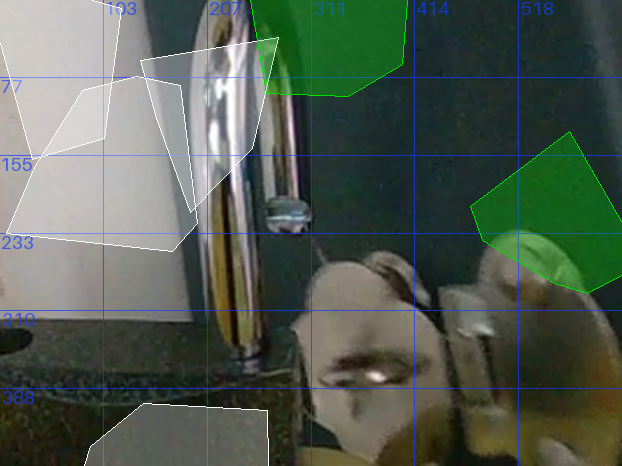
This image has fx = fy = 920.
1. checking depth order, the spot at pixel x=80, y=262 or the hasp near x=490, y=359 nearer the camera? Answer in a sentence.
I'd say the hasp near x=490, y=359.
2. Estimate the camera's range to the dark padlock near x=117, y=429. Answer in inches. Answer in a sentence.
It's about 3 inches away.
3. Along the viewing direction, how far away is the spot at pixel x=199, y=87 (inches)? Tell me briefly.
3 inches or so.
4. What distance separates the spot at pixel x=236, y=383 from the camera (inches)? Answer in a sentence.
That's 3 inches.
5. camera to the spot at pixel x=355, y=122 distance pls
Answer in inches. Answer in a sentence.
It's about 4 inches away.
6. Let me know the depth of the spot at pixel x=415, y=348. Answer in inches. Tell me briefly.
Roughly 4 inches from the viewpoint.
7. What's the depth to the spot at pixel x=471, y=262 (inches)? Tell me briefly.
Estimated at 4 inches.
